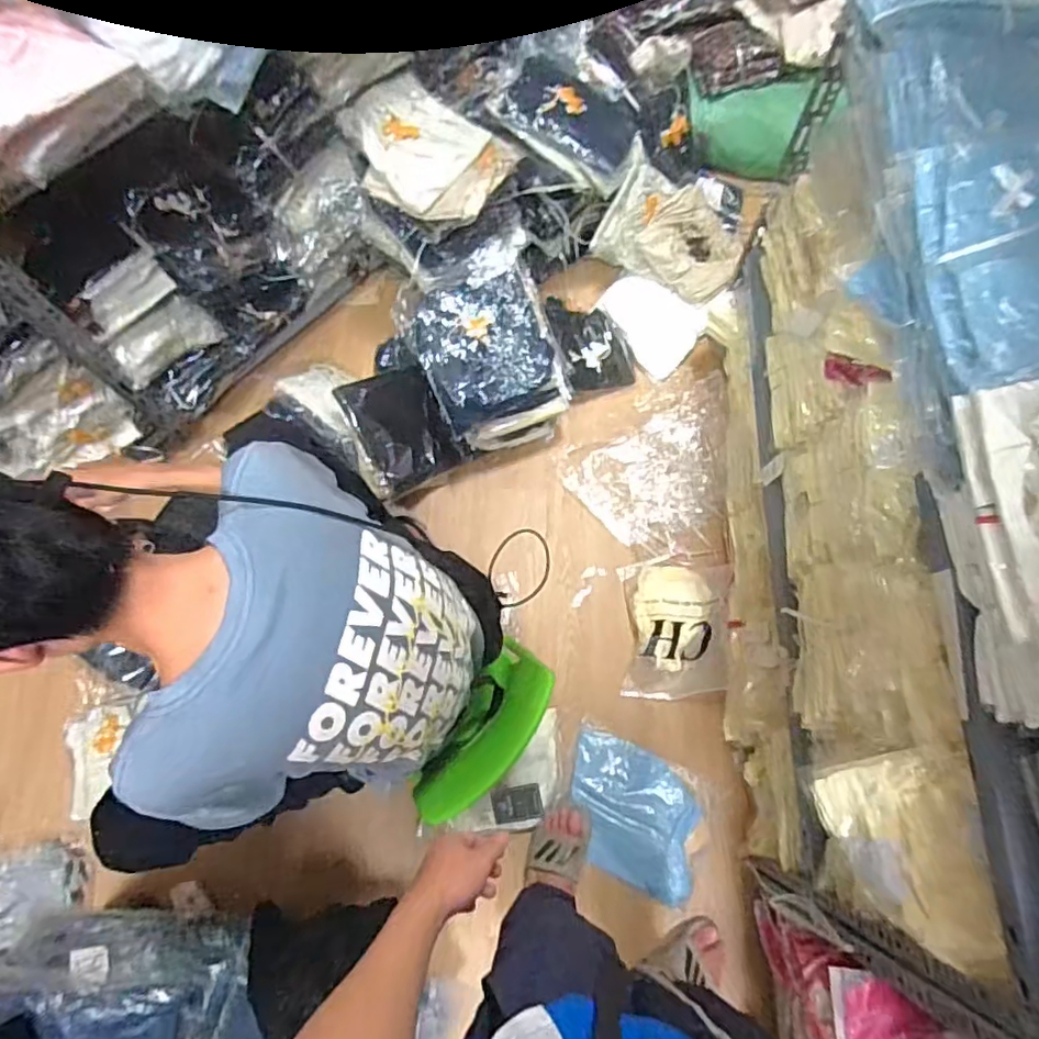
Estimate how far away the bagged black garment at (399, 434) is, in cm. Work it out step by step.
Endpoints: (371, 375), (428, 484)
Real size ~ 28.7 cm
Size in the image = sqrt((428 - 371)**2 + (484 - 375)**2) = 123 px
Focal length ~ 650 px
Depth = focal length * real size / size in the image = 650 * 28.7 / 123 = 151.7 cm
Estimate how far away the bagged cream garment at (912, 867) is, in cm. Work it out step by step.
Endpoints: (927, 746), (975, 979)
Real size ~ 25.9 cm
Size in the image = sqrt((975 - 927)**2 + (979 - 746)**2) = 238 px
Depth = focal length * real size / size in the image = 650 * 25.9 / 238 = 70.7 cm
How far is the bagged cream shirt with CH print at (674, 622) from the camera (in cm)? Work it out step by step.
Endpoints: (671, 562), (671, 700)
Real size ~ 29.6 cm
Size in the image = 700 - 562 = 138 px
Depth = focal length * real size / size in the image = 650 * 29.6 / 138 = 139.4 cm
